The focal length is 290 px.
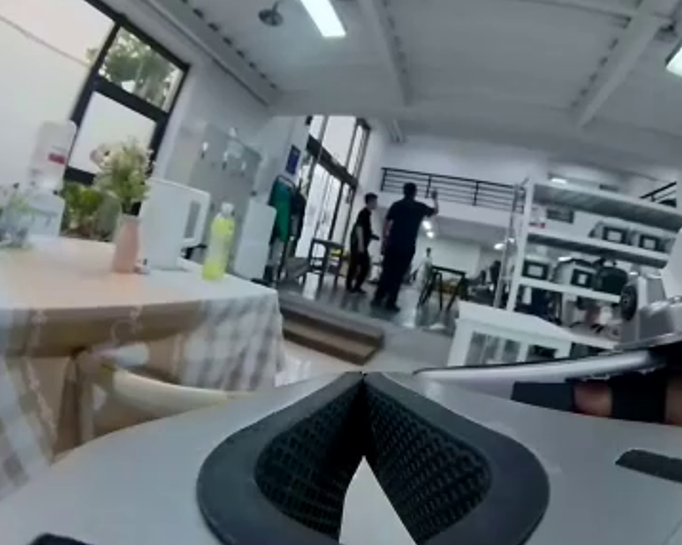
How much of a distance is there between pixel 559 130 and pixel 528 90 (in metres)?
0.527

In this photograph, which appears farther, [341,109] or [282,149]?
[282,149]

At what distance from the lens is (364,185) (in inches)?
187.98

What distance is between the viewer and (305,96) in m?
3.330

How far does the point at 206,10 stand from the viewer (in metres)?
1.987

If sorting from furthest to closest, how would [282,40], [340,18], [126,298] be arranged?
[282,40], [340,18], [126,298]

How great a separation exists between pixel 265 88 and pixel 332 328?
3153 mm

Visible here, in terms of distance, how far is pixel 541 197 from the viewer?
7.068 feet

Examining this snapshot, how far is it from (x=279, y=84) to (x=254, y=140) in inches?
32.19

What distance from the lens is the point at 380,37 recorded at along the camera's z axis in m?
1.848

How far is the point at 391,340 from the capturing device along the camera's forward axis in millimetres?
3021

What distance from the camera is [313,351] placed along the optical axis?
2.581 metres

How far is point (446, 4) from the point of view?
1512mm

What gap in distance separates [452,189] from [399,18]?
310.2cm

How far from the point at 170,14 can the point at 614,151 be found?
4667mm

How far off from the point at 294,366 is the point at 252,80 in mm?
3301

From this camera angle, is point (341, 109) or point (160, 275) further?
point (341, 109)

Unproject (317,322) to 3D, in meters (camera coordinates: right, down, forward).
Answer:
(-0.252, 0.539, 3.068)

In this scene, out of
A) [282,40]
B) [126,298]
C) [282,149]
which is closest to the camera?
[126,298]

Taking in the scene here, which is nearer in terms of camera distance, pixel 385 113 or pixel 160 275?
pixel 160 275

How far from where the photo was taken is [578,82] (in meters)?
1.802

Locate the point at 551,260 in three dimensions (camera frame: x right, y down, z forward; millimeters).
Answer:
(1809, -65, 2146)

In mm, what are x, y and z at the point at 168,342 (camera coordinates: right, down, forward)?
(-369, 156, 575)
